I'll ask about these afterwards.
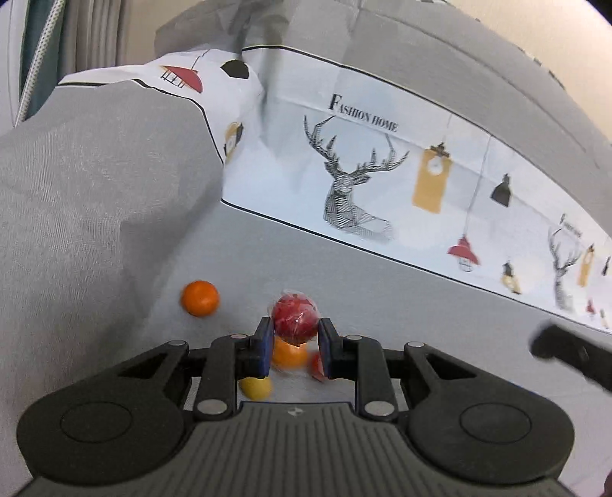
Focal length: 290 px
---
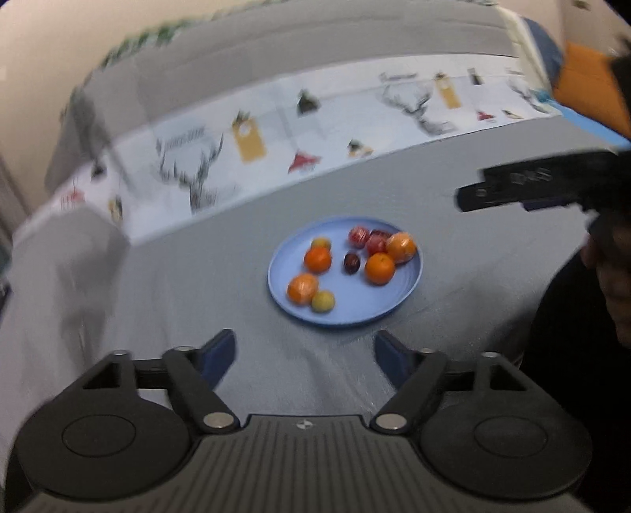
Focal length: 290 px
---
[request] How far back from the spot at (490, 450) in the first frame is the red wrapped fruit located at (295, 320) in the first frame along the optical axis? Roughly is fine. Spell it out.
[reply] Eleven centimetres.
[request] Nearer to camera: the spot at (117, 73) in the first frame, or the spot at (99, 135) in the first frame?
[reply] The spot at (99, 135) in the first frame.
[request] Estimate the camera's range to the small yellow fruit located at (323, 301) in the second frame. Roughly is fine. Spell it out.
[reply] Thirty-four centimetres.
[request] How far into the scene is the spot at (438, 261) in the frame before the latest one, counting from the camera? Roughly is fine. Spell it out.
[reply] Forty-five centimetres.
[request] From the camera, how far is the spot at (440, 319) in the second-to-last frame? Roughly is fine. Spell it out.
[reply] Thirty-seven centimetres.
